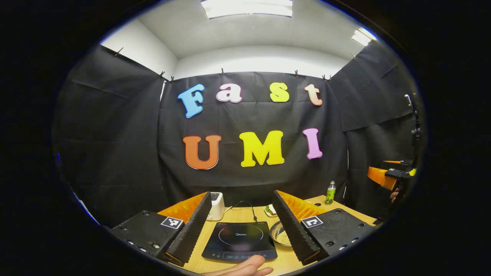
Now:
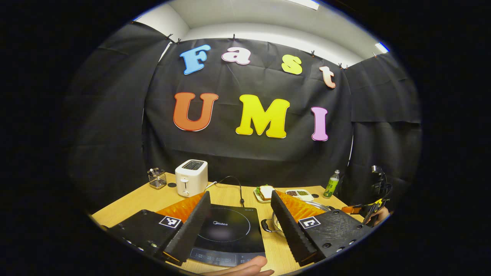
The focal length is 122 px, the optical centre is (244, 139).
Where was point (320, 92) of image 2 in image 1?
[308, 113]
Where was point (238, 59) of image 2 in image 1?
[231, 97]
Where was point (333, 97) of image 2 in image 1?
[322, 113]
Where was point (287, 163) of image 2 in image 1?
[290, 183]
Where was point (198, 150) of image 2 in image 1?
[212, 184]
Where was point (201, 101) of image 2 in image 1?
[207, 143]
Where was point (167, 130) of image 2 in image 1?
[182, 170]
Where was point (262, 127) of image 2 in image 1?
[262, 158]
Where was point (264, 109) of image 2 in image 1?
[262, 143]
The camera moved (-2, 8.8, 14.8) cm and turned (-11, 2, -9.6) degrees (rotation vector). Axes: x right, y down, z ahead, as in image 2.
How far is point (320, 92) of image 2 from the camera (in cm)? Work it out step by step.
Same point in image 1: (308, 113)
Lens distortion: too large to triangulate
Depth ≈ 79.2 cm
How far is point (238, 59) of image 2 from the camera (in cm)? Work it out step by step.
Same point in image 1: (231, 97)
Lens distortion: too large to triangulate
Depth ≈ 74.6 cm
